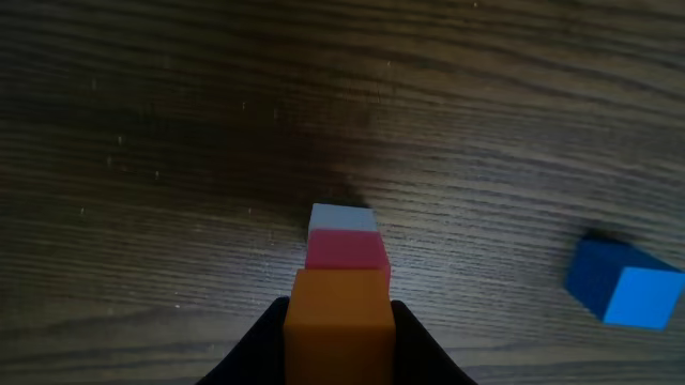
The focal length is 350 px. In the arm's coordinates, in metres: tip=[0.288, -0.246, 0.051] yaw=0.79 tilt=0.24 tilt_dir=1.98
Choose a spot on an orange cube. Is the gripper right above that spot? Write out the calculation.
Orange cube: at (339, 311)
Spot straight below the gripper: (335, 321)
Error right in the image ≈ 0.001 m
Error up in the image ≈ 0.009 m
Image right, in the arm's axes = (cos(yaw), sin(yaw)) = (cos(0.79), sin(0.79)) = (0.704, 0.710)
Image up, in the arm's axes = (-sin(yaw), cos(yaw)) = (-0.710, 0.704)
Move = error right × image right + error up × image up = 0.001 × (0.704, 0.710) + 0.009 × (-0.710, 0.704) = (-0.006, 0.007) m
Target = tip + move = (0.288, -0.246) + (-0.006, 0.007) = (0.282, -0.239) m
Length of the move = √((-0.006)² + 0.007²) = 0.009 m
Lined up (within 0.02 m)? 0.009 < 0.02, so yes
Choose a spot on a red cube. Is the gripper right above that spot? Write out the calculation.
Red cube: at (348, 248)
Spot straight below the gripper: (335, 321)
Error right in the image ≈ 0.005 m
Error up in the image ≈ 0.012 m
Image right, in the arm's axes = (cos(yaw), sin(yaw)) = (cos(0.79), sin(0.79)) = (0.704, 0.710)
Image up, in the arm's axes = (-sin(yaw), cos(yaw)) = (-0.710, 0.704)
Move = error right × image right + error up × image up = 0.005 × (0.704, 0.710) + 0.012 × (-0.710, 0.704) = (-0.005, 0.012) m
Target = tip + move = (0.288, -0.246) + (-0.005, 0.012) = (0.283, -0.234) m
Length of the move = √((-0.005)² + 0.012²) = 0.013 m
Lined up (within 0.02 m)? 0.013 < 0.02, so yes
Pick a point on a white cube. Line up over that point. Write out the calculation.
White cube: at (343, 217)
Spot straight below the gripper: (335, 321)
Error right in the image ≈ 0.004 m
Error up in the image ≈ 0.014 m
Image right, in the arm's axes = (cos(yaw), sin(yaw)) = (cos(0.79), sin(0.79)) = (0.704, 0.710)
Image up, in the arm's axes = (-sin(yaw), cos(yaw)) = (-0.710, 0.704)
Move = error right × image right + error up × image up = 0.004 × (0.704, 0.710) + 0.014 × (-0.710, 0.704) = (-0.007, 0.013) m
Target = tip + move = (0.288, -0.246) + (-0.007, 0.013) = (0.281, -0.233) m
Length of the move = √((-0.007)² + 0.013²) = 0.015 m
Lined up before the move (within 0.02 m)? 0.015 < 0.02, so yes
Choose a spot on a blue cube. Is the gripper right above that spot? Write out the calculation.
Blue cube: at (626, 282)
Spot straight below the gripper: (335, 321)
Error right in the image ≈ 0.115 m
Error up in the image ≈ -0.010 m (measured parallel to the ground, though from here the point appears above the landing spot)
Image right, in the arm's axes = (cos(yaw), sin(yaw)) = (cos(0.79), sin(0.79)) = (0.704, 0.710)
Image up, in the arm's axes = (-sin(yaw), cos(yaw)) = (-0.710, 0.704)
Move = error right × image right + error up × image up = 0.115 × (0.704, 0.710) + (-0.010) × (-0.710, 0.704) = (0.088, 0.075) m
Target = tip + move = (0.288, -0.246) + (0.088, 0.075) = (0.376, -0.171) m
Length of the move = √(0.088² + 0.075²) = 0.116 m
Lined up (within 0.02 m)? 0.116 ≥ 0.02, so no
